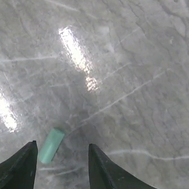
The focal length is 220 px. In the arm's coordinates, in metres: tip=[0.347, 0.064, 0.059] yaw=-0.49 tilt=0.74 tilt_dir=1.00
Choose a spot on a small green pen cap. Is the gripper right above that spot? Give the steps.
Small green pen cap: pixel (51, 145)
Where the gripper would land: (61, 134)
Gap right in the picture ≈ -0.009 m
Gap up in the picture ≈ -0.009 m
Picture right, in the arm's axes = (cos(yaw), sin(yaw)) = (cos(-0.49), sin(-0.49)) = (0.882, -0.471)
Picture up, in the arm's axes = (-sin(yaw), cos(yaw)) = (0.471, 0.882)
Move = gap right × picture right + gap up × picture up = -0.009 × (0.882, -0.471) + (-0.009) × (0.471, 0.882) = (-0.012, -0.004) m
Goal = tip + move = (0.347, 0.064) + (-0.012, -0.004) = (0.335, 0.060) m
Distance to move = √((-0.012)² + (-0.004)²) = 0.013 m
Lined up (within 0.02 m)? 0.013 < 0.02, so yes
